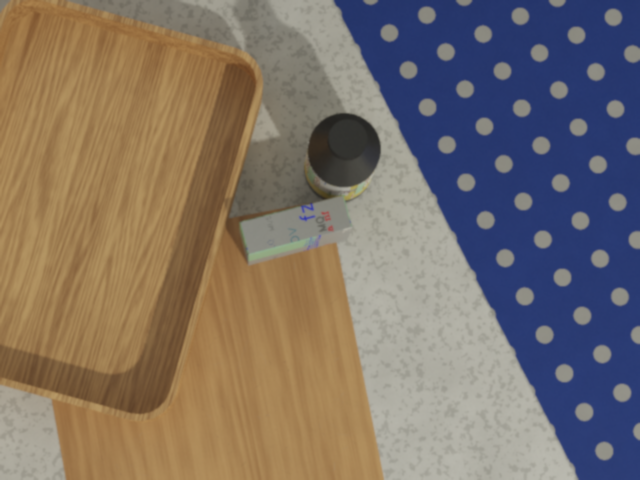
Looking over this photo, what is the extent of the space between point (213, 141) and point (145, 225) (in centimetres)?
9.1

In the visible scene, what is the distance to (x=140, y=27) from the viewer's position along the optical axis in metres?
1.415

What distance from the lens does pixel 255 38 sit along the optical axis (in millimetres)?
1465

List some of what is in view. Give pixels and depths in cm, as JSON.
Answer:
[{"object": "bottle", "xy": [341, 156], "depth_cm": 131.4}]

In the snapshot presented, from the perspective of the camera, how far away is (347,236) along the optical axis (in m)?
1.424

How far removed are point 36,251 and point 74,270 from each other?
35 millimetres

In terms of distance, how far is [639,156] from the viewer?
2137 mm

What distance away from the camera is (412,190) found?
1.453 meters

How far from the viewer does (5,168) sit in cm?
143.6

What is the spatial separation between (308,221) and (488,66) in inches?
32.49

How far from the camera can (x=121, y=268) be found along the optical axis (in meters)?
1.430

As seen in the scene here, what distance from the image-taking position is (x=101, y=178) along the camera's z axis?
143.9 centimetres

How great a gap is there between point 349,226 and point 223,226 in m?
0.104

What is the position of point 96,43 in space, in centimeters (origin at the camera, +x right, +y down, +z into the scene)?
(-18.9, -16.7, 145.4)

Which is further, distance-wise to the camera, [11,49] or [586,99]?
[586,99]

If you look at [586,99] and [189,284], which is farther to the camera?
[586,99]

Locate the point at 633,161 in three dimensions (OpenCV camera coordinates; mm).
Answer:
(390, -98, 2136)
